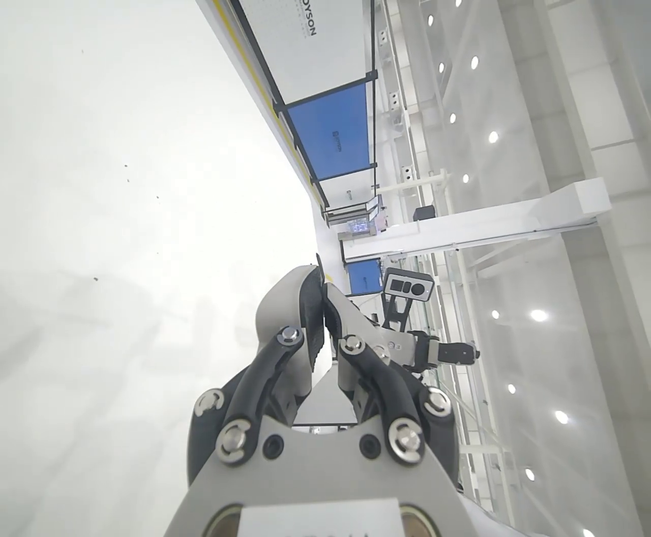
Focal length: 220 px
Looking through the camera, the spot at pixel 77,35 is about 150 mm away.
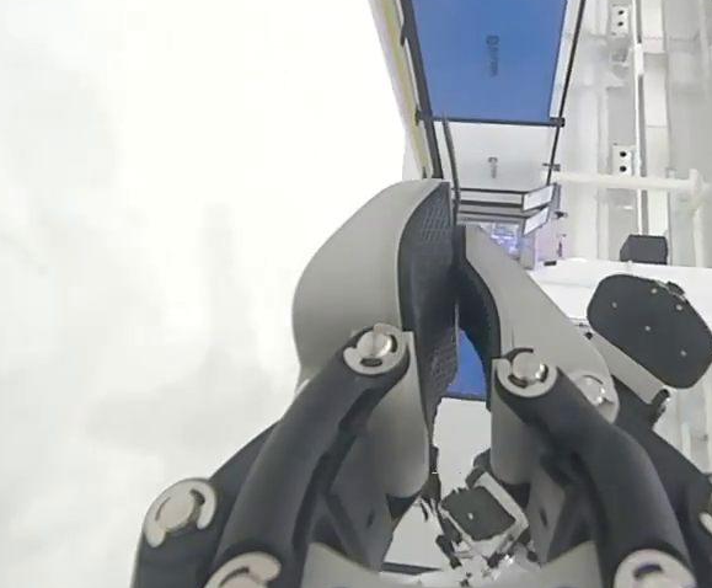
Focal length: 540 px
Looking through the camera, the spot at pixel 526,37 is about 2156 mm away.
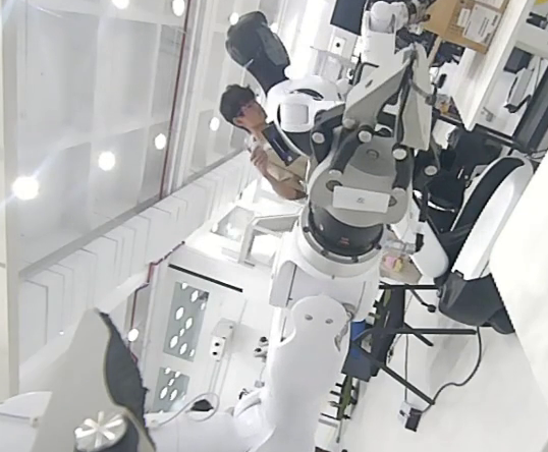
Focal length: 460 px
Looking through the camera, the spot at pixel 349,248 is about 357 mm away.
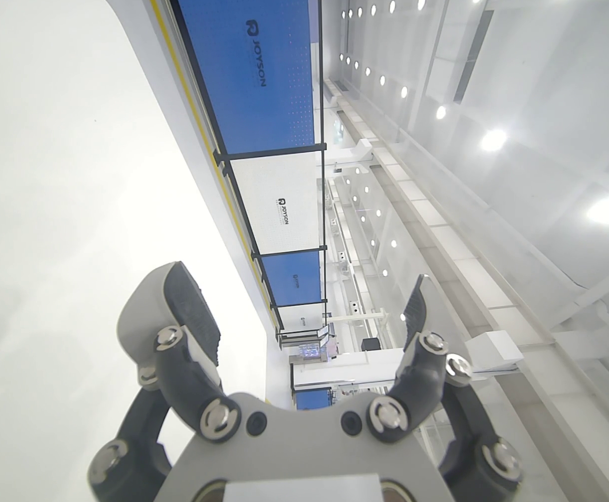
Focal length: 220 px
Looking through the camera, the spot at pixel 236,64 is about 1574 mm away.
